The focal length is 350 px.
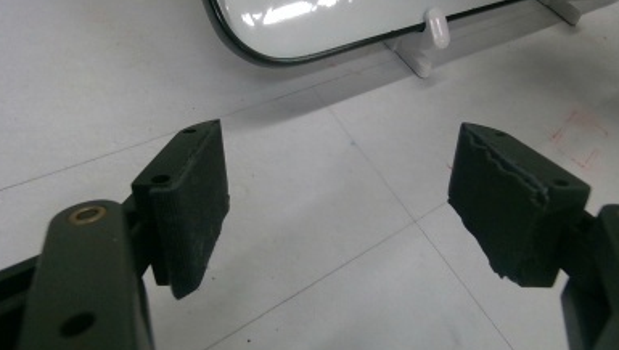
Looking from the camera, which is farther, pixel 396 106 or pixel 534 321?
pixel 396 106

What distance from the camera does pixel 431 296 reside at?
14.5cm

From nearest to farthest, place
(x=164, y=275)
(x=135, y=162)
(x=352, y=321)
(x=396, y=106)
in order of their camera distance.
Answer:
(x=164, y=275) < (x=352, y=321) < (x=135, y=162) < (x=396, y=106)

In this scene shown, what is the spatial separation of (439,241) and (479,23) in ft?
0.615

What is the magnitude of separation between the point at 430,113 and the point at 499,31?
11.6 centimetres

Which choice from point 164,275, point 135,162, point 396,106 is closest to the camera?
point 164,275

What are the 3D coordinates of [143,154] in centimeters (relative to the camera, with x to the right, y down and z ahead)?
(-7.4, -0.9, 15.8)

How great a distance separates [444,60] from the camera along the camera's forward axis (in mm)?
228

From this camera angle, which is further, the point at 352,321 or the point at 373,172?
the point at 373,172

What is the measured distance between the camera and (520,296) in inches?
5.93

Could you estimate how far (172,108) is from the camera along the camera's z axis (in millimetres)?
174

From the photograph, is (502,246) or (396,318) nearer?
(502,246)

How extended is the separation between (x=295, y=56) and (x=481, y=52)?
0.500 feet

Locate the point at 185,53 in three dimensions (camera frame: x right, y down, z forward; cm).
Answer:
(-6.8, -6.7, 19.4)

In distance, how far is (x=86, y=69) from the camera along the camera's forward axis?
0.178 metres

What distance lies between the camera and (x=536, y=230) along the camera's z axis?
0.075 meters

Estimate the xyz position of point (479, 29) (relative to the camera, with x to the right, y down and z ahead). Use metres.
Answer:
(0.125, -0.107, 0.253)

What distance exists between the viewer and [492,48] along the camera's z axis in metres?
0.243

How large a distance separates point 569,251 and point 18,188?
186mm

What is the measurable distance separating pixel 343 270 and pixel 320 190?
0.039 meters

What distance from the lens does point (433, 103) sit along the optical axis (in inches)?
8.08

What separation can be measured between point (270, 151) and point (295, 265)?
5.7 centimetres

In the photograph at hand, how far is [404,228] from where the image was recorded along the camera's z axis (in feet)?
0.522
